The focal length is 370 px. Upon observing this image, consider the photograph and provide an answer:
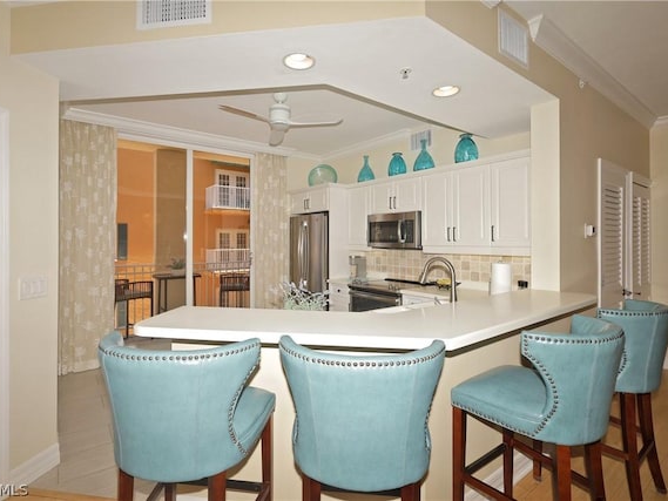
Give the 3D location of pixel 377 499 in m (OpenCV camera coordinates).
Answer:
(0.19, 1.11, 1.67)

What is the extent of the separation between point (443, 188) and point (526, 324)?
224 cm

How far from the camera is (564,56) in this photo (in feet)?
8.69

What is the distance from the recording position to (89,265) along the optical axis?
12.6ft

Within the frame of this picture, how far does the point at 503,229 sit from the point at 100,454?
3.50 meters

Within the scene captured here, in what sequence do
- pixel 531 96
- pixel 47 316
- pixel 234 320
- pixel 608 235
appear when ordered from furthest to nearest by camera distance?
pixel 608 235 → pixel 531 96 → pixel 47 316 → pixel 234 320

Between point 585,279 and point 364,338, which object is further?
point 585,279

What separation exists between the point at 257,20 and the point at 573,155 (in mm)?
2417

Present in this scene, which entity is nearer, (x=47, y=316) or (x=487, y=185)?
(x=47, y=316)

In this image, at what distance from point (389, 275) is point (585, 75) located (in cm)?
270

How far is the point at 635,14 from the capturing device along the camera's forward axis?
89.4 inches

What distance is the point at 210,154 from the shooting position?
480 cm

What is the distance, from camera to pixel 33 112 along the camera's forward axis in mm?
2102

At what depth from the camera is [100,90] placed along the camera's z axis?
240cm

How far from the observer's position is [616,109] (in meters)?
3.48

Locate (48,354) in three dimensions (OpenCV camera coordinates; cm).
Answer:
(-175, 64, 221)

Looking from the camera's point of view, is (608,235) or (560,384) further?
(608,235)

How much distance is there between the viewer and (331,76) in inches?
87.5

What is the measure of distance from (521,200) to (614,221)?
3.15ft

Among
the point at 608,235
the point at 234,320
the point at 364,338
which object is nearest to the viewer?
the point at 364,338

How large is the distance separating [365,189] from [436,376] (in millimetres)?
3619

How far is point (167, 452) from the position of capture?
44.9 inches

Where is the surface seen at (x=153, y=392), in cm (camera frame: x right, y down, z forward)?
(-55, 43, 110)
